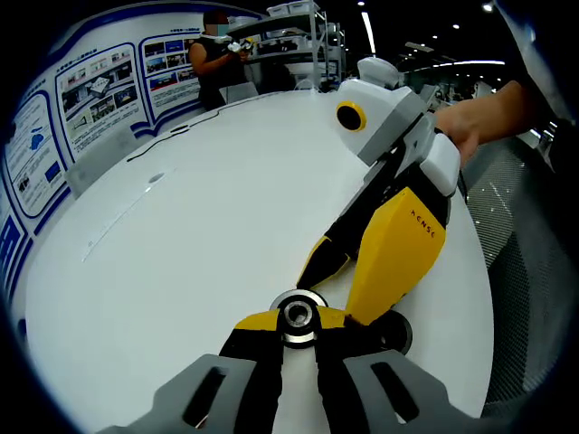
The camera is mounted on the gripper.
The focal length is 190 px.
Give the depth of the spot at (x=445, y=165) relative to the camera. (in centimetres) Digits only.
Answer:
6.6
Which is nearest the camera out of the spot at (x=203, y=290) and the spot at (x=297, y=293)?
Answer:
spot at (x=297, y=293)
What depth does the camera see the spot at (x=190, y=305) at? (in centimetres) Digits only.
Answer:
14.5
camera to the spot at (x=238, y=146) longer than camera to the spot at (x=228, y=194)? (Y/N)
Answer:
Y.
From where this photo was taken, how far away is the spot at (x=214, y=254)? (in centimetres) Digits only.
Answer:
18.7
